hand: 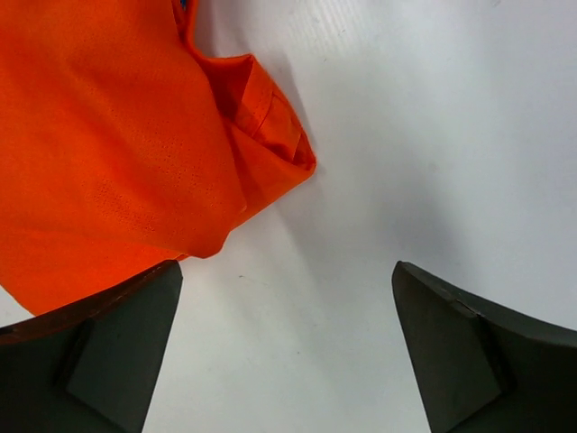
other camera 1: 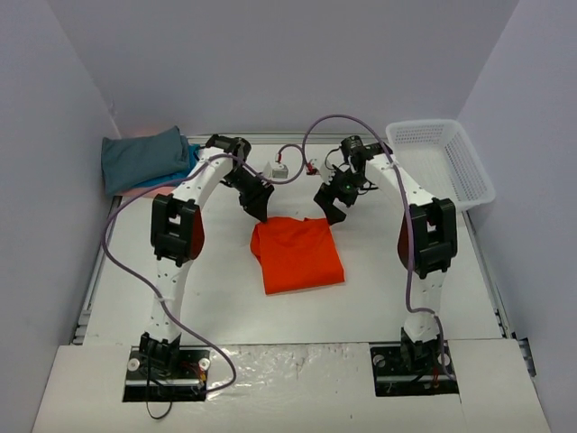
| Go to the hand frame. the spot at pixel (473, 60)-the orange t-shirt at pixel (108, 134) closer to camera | orange t-shirt at pixel (108, 134) |
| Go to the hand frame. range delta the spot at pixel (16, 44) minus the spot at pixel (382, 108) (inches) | -2.1 |
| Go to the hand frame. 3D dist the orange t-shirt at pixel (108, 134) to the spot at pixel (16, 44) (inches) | 1.9 |
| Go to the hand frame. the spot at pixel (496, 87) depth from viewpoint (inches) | 7.1 |
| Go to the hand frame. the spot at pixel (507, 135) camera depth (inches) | 7.4 |
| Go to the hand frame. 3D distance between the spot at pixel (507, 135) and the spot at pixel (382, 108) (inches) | 2.7 |
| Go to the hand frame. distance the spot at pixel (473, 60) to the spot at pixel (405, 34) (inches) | 1.4 |
